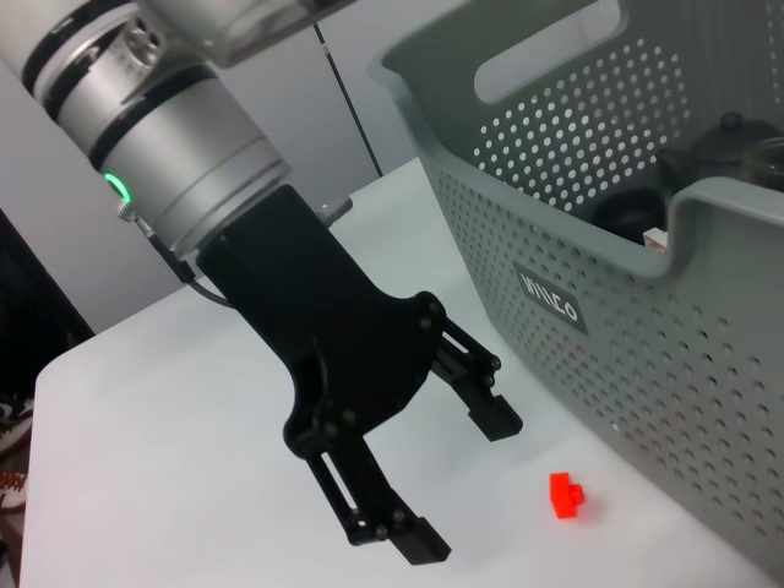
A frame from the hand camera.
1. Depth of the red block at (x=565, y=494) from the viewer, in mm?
361 millimeters
